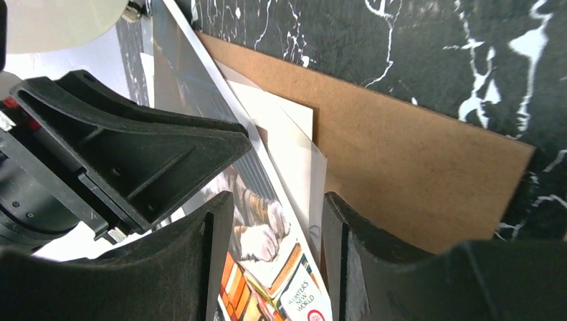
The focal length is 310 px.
Which object lies further away from the lens, the surface at <99, 229> or the surface at <335, 252>? surface at <99, 229>
What's the 3D distance the surface at <243, 38> to the surface at <92, 148>? [m] Digits only. 0.113
Between the surface at <49, 15> and the surface at <243, 38>, which is further from where the shot was taken? surface at <49, 15>
Compute the depth of the surface at <191, 18> in camera coordinates. [m] Digits only. 0.273
what is distance of the surface at <96, 236> to the camera
[m] Digits only. 0.177
distance from camera to the surface at <92, 148>? [m] Digits only. 0.174
